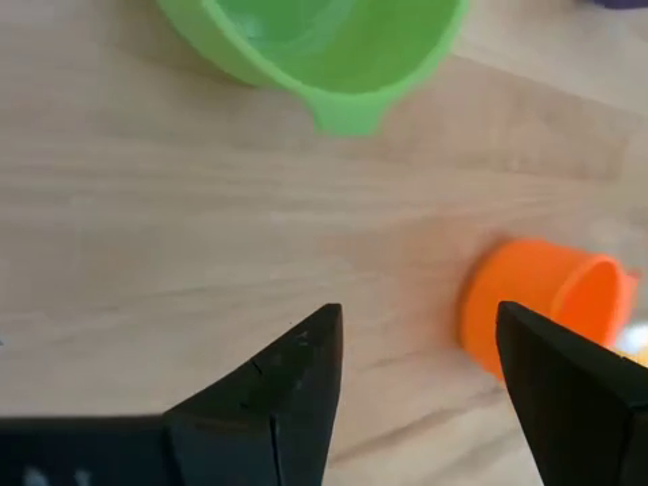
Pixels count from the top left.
> Please say whether the orange cup lies to the right of the robot's hand.
A) No
B) Yes
B
> Looking down the gripper's axis, how far ahead of the tips is the orange cup?
A) 13.6 cm
B) 8.4 cm
C) 5.2 cm
D) 3.2 cm
B
